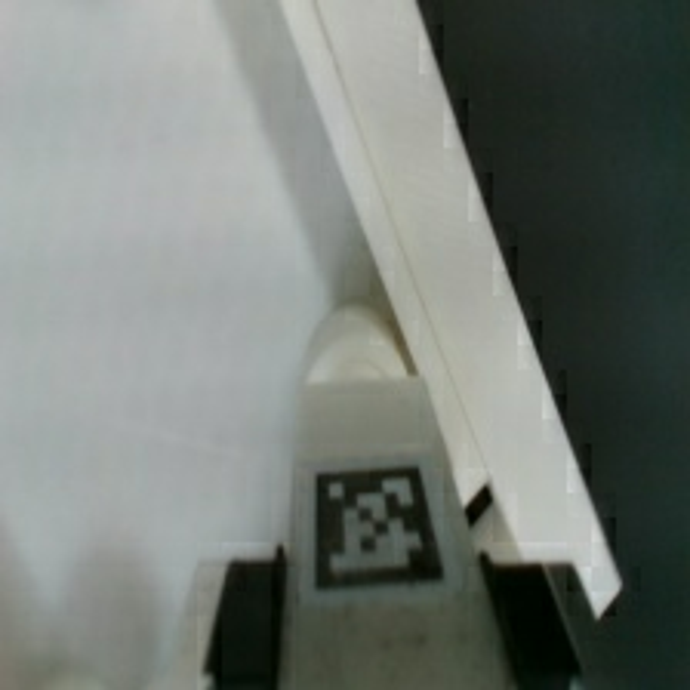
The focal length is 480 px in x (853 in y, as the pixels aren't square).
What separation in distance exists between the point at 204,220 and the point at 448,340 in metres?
0.08

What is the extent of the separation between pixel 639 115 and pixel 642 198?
0.57 inches

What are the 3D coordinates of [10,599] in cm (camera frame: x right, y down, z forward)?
(-11.2, 4.8, 16.0)

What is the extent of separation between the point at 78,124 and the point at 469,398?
122 millimetres

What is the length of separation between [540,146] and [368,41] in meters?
0.06

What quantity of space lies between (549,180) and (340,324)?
0.231 ft

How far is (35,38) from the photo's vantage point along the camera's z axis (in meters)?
0.14

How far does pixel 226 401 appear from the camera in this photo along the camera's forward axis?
15.5 cm

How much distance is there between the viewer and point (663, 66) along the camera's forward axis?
0.491 ft

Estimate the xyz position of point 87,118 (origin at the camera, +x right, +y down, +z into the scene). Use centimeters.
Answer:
(-7.8, -3.7, 14.5)

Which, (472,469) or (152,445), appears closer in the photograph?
(472,469)

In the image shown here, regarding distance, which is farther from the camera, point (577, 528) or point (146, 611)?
point (146, 611)

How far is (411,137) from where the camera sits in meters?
0.12

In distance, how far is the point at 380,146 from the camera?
122 millimetres

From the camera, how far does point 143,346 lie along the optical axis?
0.500 feet

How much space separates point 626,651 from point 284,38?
0.531 ft

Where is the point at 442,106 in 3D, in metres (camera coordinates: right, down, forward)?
(0.023, -0.033, 0.122)

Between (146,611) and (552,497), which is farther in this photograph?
(146,611)

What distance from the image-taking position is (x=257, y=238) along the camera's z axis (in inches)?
5.90

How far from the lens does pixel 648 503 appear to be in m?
0.16

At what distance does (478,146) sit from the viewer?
0.493 feet
